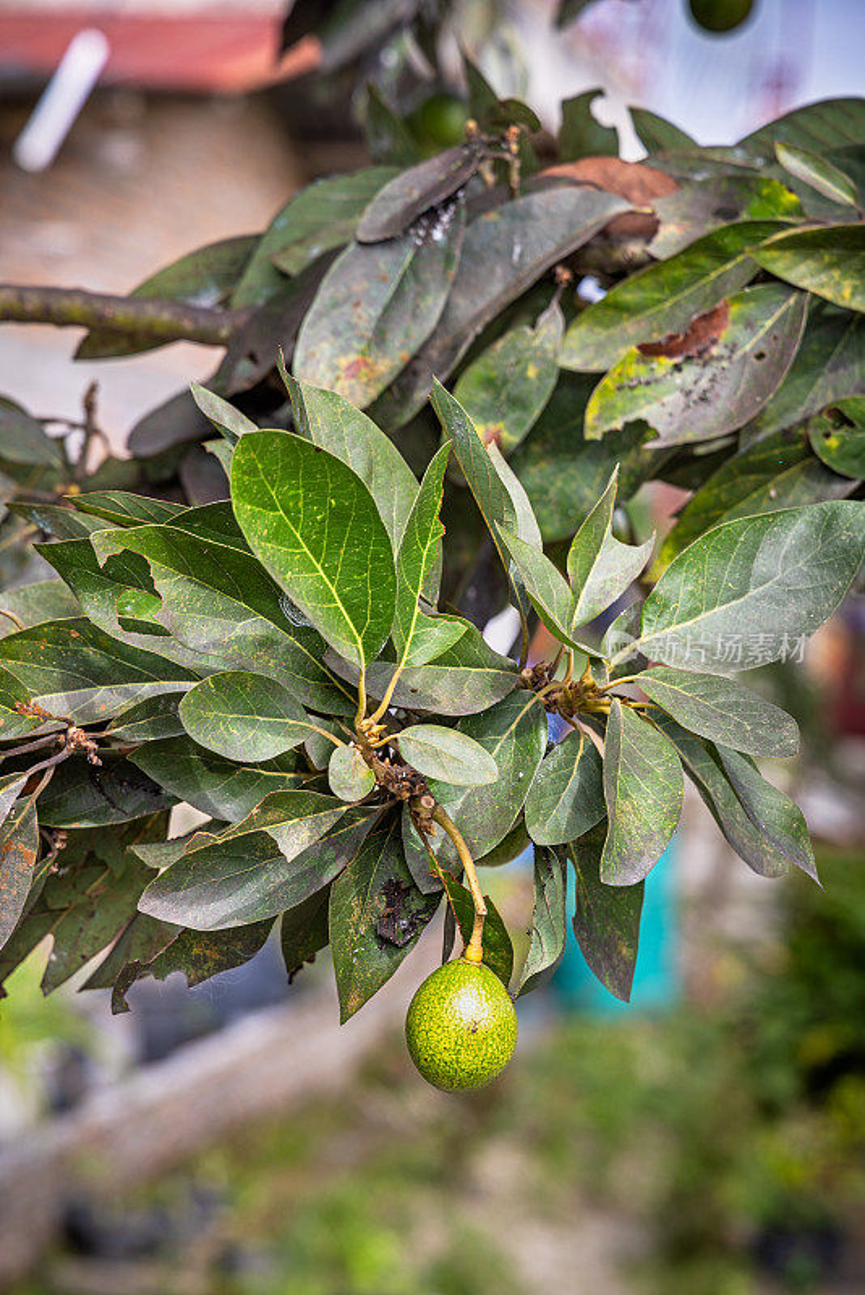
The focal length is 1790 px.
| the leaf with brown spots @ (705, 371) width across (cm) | 5.5 |
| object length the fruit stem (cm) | 6.8 |
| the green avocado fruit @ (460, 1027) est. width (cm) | 4.6 |
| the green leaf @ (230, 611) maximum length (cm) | 12.9 |
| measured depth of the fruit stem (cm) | 73.5 |
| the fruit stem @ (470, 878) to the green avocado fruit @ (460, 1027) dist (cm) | 6.3 |
